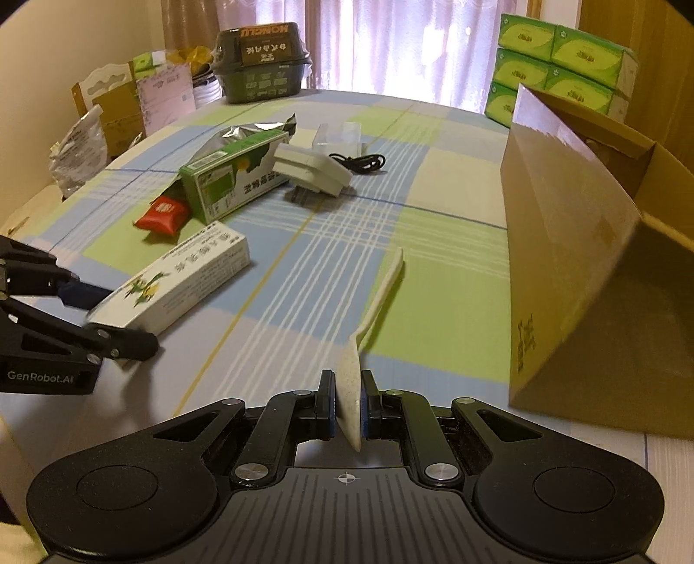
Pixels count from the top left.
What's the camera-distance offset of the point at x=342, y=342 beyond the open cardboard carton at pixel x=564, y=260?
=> 6.3 cm
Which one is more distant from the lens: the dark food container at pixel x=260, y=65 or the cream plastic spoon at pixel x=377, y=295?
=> the dark food container
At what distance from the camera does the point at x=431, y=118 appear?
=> 51.2 cm
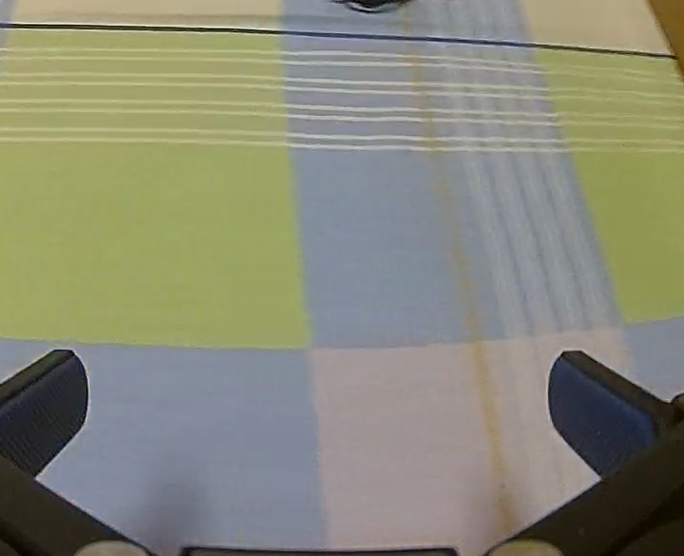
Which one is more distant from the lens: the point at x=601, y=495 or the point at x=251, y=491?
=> the point at x=251, y=491
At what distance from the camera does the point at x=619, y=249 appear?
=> 33.0 cm
